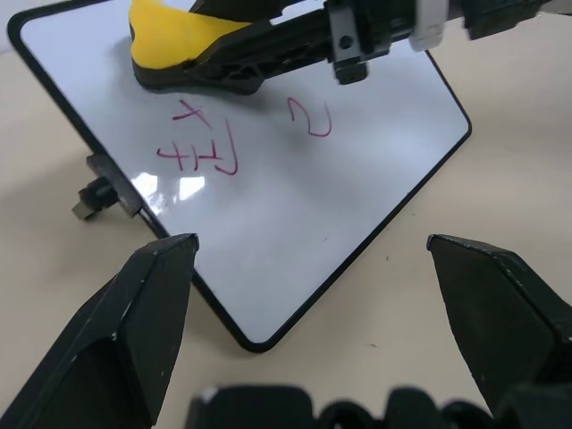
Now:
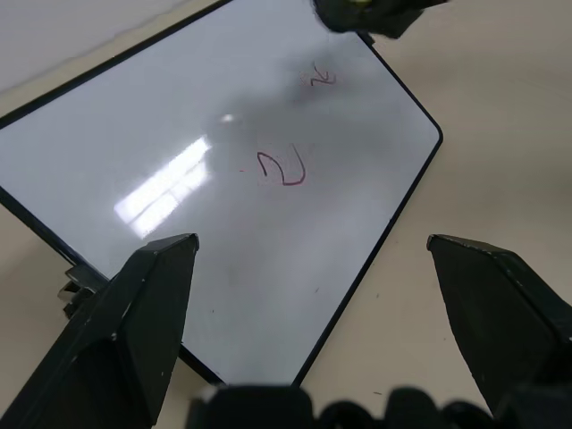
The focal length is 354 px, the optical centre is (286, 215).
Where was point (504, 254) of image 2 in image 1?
on the gripper
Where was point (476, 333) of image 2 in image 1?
on the gripper
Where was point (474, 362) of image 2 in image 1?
on the gripper
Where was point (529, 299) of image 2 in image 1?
on the gripper
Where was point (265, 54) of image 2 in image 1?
hidden
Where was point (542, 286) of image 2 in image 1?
on the gripper
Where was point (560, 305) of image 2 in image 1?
on the gripper
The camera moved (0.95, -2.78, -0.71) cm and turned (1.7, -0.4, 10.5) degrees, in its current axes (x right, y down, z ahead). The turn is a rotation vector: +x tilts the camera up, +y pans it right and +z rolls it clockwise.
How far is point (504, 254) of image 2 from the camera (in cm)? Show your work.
Match in image 1: it moves with the camera, so can't triangulate
Depth: about 7.6 cm
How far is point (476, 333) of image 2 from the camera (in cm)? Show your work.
Match in image 1: it moves with the camera, so can't triangulate
Depth: about 7.8 cm
